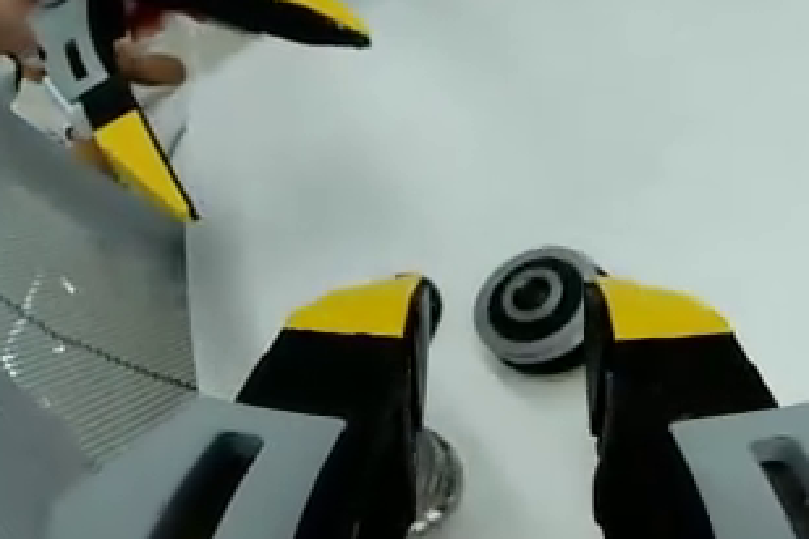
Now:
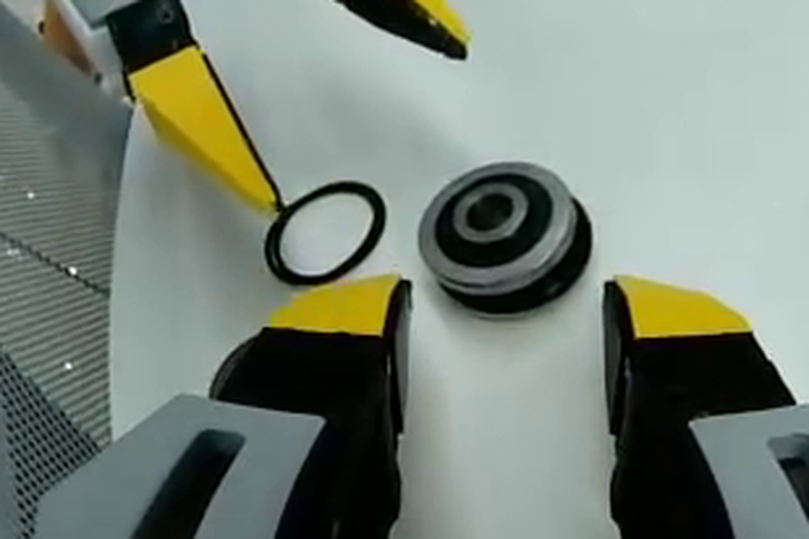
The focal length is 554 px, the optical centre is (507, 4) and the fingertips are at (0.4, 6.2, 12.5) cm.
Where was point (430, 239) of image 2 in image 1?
[484, 320]
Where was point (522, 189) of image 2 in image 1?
[556, 271]
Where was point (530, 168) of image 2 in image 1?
[562, 251]
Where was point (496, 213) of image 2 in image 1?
[537, 294]
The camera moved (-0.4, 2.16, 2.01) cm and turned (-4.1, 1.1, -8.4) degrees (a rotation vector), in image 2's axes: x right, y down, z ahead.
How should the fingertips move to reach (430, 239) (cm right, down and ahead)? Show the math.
Same point in image 1: (484, 320)
Lens distortion: too large to triangulate
Depth ≈ 13.4 cm
Right of the camera ≈ -2.0 cm
Down from the camera ≈ 6.1 cm
From the fingertips = (right, down, depth) - fingertips = (-2.0, 6.1, 13.4) - (0.4, 6.2, 12.5) = (-2.4, -0.1, 0.9) cm
Between the fingers? maybe
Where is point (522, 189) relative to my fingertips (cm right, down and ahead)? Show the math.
Same point in image 1: (556, 271)
Lens distortion: too large to triangulate
Depth ≈ 14.2 cm
Right of the camera ≈ 0.4 cm
Down from the camera ≈ 5.0 cm
From the fingertips = (right, down, depth) - fingertips = (0.4, 5.0, 14.2) - (0.4, 6.2, 12.5) = (0.0, -1.2, 1.7) cm
Between the fingers? no
